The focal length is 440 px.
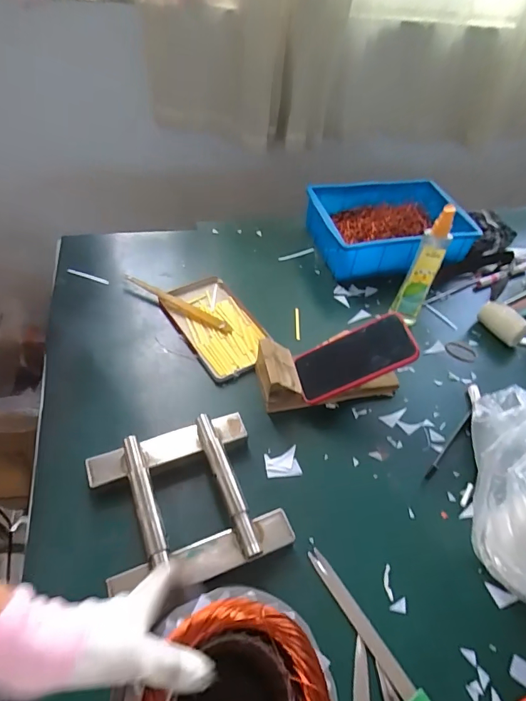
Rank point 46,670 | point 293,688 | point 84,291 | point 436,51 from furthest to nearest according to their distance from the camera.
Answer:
point 436,51 > point 84,291 > point 293,688 > point 46,670

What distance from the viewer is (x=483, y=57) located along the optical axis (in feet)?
3.708

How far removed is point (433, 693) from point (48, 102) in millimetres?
1563

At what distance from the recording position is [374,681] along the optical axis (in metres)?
0.421

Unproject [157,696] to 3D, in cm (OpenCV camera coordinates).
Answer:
(-7.1, 23.2, 29.4)

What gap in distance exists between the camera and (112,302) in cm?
70.9

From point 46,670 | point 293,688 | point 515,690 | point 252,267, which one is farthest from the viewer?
point 252,267

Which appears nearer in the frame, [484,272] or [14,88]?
[484,272]

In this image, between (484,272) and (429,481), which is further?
(484,272)

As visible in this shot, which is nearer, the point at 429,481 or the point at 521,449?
the point at 521,449

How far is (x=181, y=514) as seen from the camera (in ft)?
1.710

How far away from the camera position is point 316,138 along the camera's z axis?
1129mm

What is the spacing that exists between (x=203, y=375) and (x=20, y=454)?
2.131 ft

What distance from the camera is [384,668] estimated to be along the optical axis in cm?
43.0

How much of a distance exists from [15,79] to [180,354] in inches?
40.63

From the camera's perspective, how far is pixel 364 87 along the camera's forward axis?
3.933 ft

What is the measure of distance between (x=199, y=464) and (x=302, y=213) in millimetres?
559

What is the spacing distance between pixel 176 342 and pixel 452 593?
0.483m

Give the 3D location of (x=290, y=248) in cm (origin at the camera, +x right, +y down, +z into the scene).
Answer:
(5.5, -19.9, 86.0)

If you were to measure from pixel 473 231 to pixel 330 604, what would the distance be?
664 millimetres

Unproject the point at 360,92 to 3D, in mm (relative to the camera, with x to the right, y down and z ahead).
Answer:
(268, -710, 1210)

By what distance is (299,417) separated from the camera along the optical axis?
0.620 meters

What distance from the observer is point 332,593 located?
476 mm
